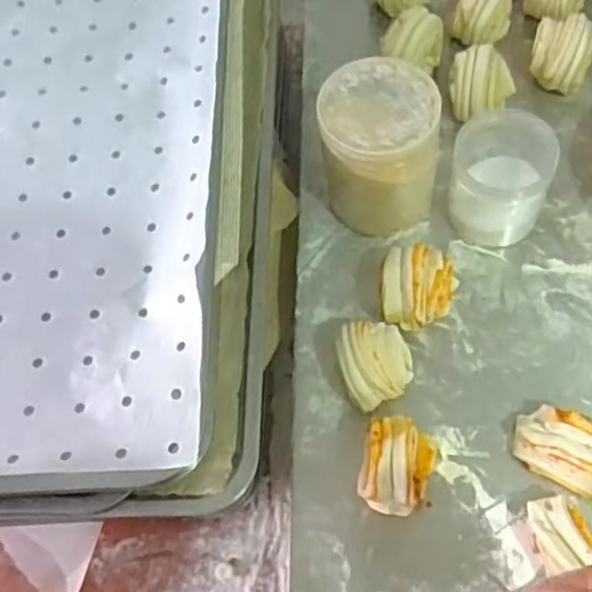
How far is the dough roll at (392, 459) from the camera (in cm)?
51.0
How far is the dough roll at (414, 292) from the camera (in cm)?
57.2
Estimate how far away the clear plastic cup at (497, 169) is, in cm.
59.0
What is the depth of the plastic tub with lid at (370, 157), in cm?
59.7
